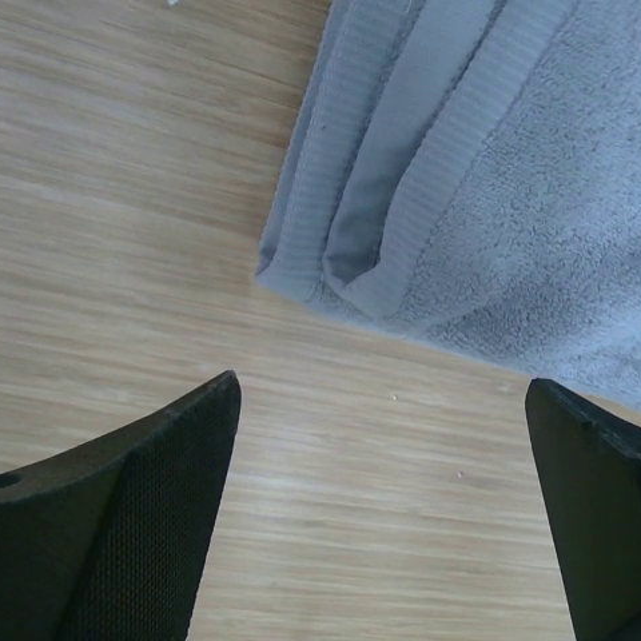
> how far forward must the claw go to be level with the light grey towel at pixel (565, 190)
4.6 cm
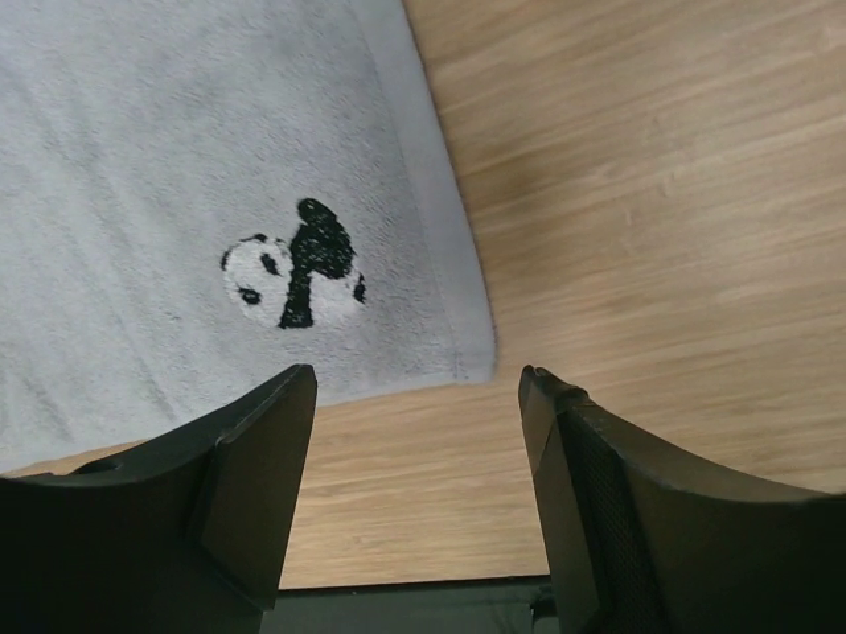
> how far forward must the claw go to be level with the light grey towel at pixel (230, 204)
8.0 cm
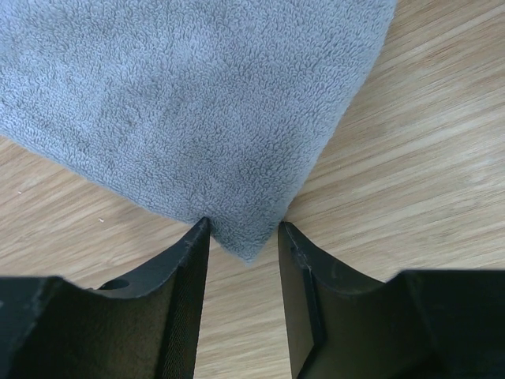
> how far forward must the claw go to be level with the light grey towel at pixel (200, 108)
3.0 cm
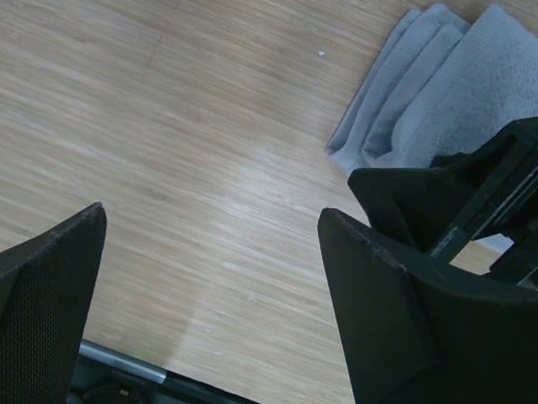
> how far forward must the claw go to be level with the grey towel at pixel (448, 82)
13.4 cm
